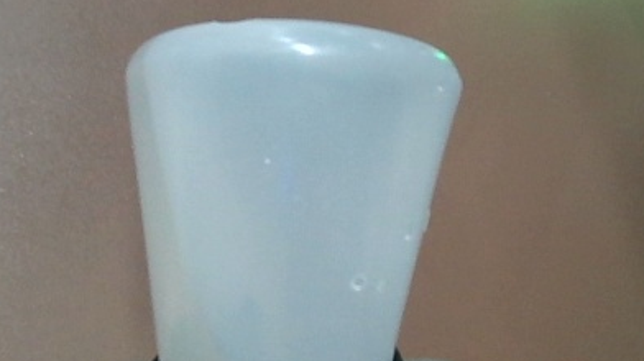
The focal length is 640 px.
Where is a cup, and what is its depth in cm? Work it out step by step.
Location: (291, 137)
Edges: (148, 254), (416, 254)
Span in pixels = 416 − 148 = 268 px
Physical span ≈ 5.2 cm
Distance from the camera = focal length × physical span / span in pixels = 640 × 5.2 / 268 = 12.4 cm
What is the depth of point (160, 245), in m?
0.122
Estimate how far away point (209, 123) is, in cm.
11.6
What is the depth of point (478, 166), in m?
0.409
